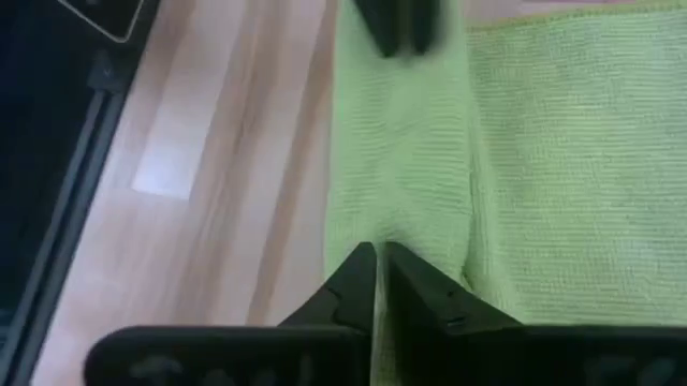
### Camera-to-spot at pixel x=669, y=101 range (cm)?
12.7 cm.

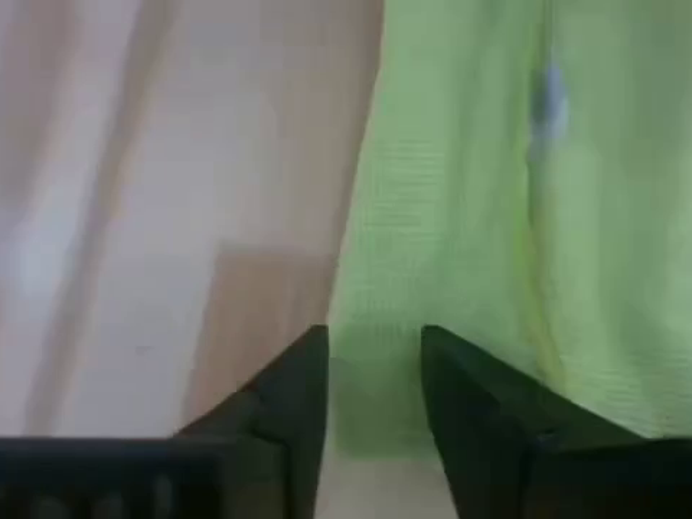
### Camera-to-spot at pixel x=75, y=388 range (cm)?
12.7 cm.

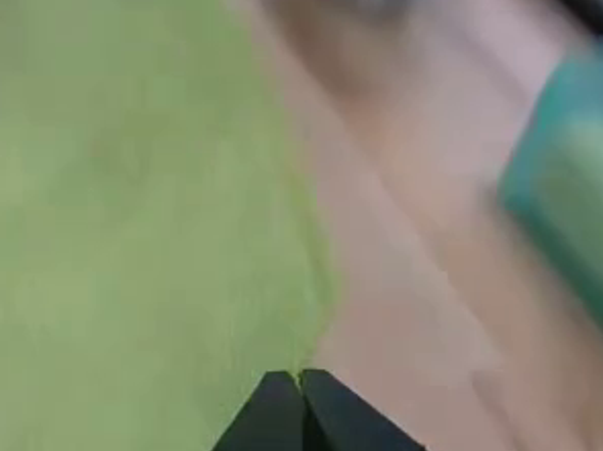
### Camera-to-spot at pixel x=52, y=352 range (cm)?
20.1 cm.

